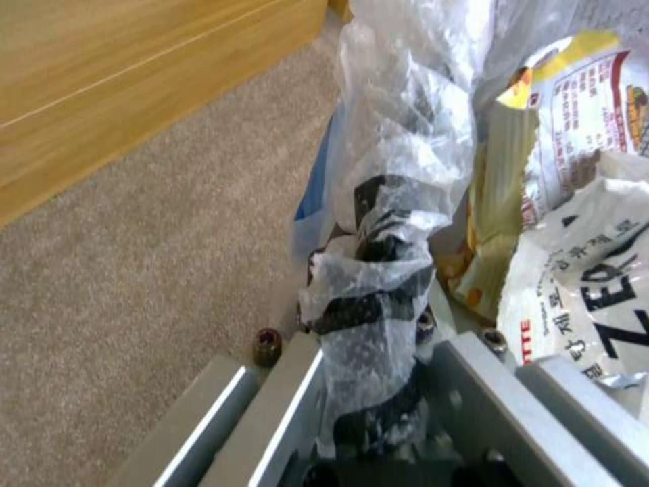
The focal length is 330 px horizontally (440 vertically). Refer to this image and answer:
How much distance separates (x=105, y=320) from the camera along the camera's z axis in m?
0.335

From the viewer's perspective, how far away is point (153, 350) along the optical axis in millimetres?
339

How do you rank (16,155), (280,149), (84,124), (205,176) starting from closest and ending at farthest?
(16,155) → (84,124) → (205,176) → (280,149)

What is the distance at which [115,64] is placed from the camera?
350mm

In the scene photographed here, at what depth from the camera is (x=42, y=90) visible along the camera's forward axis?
0.308m

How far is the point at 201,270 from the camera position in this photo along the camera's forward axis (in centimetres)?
38.8

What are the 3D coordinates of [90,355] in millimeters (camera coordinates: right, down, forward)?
(-229, 81, 319)

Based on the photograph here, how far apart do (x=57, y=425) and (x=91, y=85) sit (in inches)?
9.93

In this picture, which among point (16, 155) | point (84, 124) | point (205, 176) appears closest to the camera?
point (16, 155)

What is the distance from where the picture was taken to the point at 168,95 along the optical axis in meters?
0.426

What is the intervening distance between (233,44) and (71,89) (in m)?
0.213

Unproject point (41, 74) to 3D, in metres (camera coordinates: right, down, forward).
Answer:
(-0.263, -0.120, 0.302)

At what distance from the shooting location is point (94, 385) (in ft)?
1.021

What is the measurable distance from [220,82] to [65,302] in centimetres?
29.6

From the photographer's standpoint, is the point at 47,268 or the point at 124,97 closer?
the point at 47,268

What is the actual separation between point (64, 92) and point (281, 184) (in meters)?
0.254

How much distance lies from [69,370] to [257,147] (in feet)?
0.995

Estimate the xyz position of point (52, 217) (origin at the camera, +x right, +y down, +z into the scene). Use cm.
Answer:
(-29.9, -2.3, 35.8)

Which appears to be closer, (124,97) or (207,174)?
(124,97)

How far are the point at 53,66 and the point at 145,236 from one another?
0.149 metres

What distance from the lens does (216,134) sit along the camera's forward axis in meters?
0.473

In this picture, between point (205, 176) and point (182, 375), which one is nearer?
point (182, 375)

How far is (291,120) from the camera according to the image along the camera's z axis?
0.532 m
